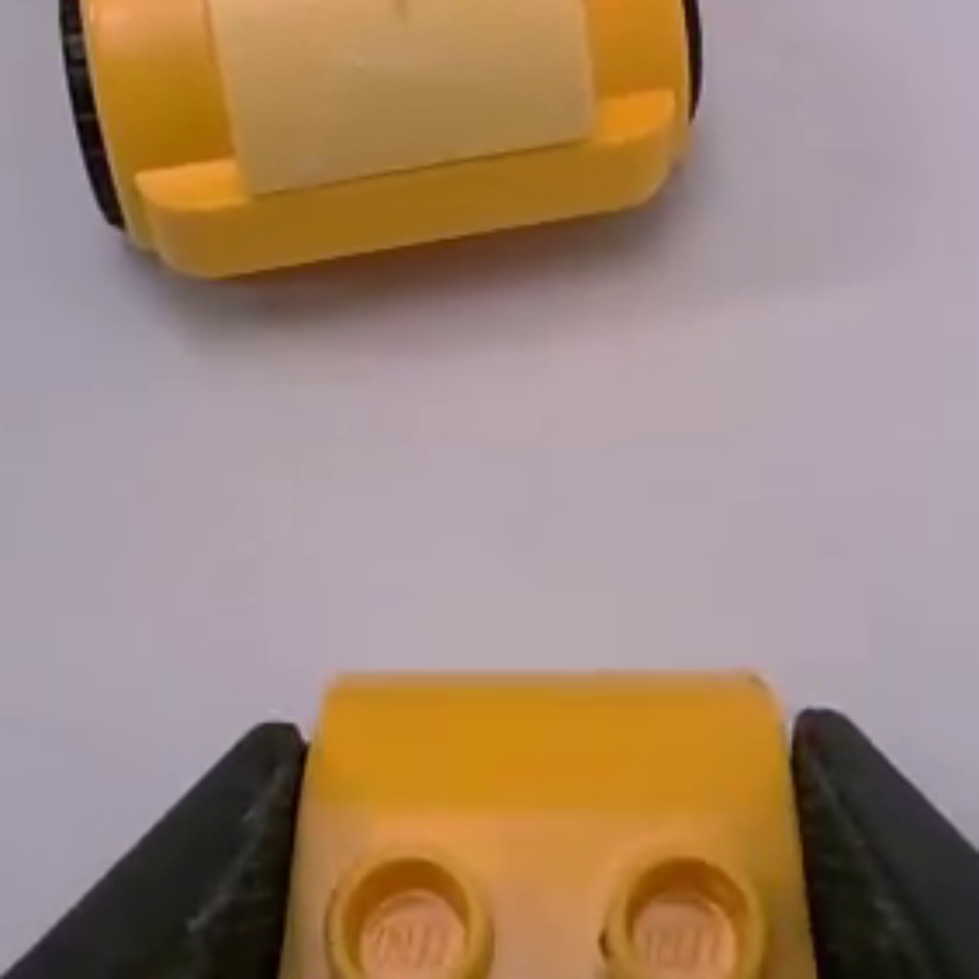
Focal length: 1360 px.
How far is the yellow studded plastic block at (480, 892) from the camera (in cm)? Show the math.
Actual span ≈ 3.1 cm
Endpoints: (292, 892), (800, 892)
Apparent span = 800 - 292 = 508 px
Depth = focal length * actual span / apparent span = 1360 * 3.1 / 508 = 8.3 cm
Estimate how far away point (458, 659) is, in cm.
11.7
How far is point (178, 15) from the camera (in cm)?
12.1
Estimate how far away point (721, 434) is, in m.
0.13
